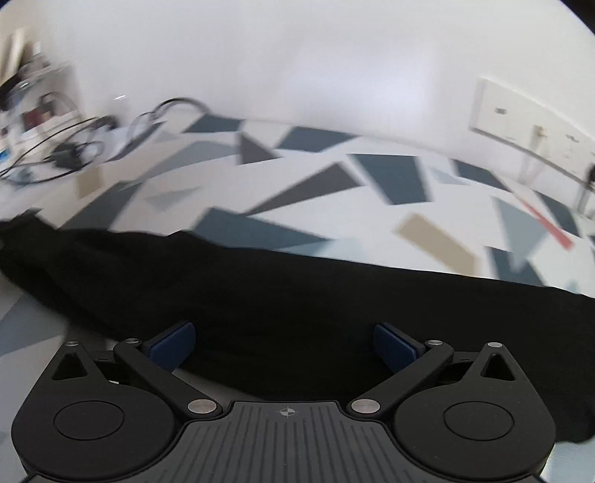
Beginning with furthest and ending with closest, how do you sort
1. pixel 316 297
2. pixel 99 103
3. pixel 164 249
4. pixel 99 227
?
pixel 99 103, pixel 99 227, pixel 164 249, pixel 316 297

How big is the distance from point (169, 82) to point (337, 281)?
542mm

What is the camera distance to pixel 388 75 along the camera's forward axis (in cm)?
34.2

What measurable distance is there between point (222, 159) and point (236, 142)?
0.06 m

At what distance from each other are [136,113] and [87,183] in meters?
0.30

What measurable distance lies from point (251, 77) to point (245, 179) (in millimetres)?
257

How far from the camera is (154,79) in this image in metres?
0.46

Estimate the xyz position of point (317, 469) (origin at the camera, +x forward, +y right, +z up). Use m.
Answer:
(0.038, 0.006, -0.038)

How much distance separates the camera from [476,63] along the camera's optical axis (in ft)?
0.88

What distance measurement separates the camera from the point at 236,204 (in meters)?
0.26

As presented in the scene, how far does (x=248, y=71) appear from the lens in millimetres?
408

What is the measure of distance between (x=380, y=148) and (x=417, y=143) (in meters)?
0.08

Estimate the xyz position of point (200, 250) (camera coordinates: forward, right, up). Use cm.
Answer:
(20.6, -6.2, 0.4)

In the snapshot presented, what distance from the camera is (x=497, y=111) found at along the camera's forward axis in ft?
0.98

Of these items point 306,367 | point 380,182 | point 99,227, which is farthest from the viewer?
point 380,182

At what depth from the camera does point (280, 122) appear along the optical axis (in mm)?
451

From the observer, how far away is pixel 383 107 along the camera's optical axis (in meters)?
0.38

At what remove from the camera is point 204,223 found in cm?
24.2

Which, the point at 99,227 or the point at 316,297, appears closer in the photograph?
the point at 316,297

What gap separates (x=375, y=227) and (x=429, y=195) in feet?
0.35

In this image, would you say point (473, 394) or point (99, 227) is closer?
point (473, 394)

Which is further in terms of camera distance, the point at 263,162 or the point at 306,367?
the point at 263,162

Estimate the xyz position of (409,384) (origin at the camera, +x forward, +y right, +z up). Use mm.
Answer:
(65, 35, -35)
